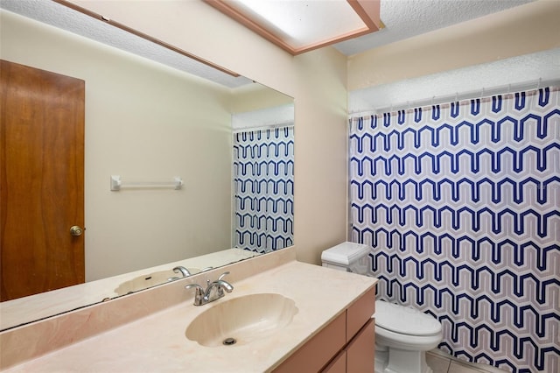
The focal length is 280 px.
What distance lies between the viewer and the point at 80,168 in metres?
0.94

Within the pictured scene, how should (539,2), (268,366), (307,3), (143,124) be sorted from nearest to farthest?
1. (268,366)
2. (143,124)
3. (307,3)
4. (539,2)

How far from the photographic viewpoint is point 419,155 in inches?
84.3

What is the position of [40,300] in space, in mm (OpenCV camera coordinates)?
(-717, 342, 848)

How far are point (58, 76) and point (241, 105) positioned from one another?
2.60 ft

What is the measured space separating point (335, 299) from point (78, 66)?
1.28 m

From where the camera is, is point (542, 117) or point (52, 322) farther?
point (542, 117)

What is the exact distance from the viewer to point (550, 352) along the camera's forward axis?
175 centimetres

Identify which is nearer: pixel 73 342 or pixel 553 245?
pixel 73 342

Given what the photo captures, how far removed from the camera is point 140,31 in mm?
1081

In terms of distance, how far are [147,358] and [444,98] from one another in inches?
90.9

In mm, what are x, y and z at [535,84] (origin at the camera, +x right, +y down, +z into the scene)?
(1615, -643, 1786)

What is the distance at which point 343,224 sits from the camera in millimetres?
2436

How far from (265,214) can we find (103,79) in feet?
3.34

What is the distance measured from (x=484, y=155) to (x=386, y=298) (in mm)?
1292

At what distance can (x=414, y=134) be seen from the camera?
2.16 meters

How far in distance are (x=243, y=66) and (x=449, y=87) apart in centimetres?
153

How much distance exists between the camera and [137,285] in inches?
41.9

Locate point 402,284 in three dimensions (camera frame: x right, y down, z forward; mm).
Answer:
(966, 766, 2223)

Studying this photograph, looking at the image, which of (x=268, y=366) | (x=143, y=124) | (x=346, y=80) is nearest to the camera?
(x=268, y=366)

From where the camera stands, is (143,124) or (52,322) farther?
(143,124)

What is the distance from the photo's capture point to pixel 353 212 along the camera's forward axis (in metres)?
2.44

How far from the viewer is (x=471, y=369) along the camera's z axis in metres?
1.97
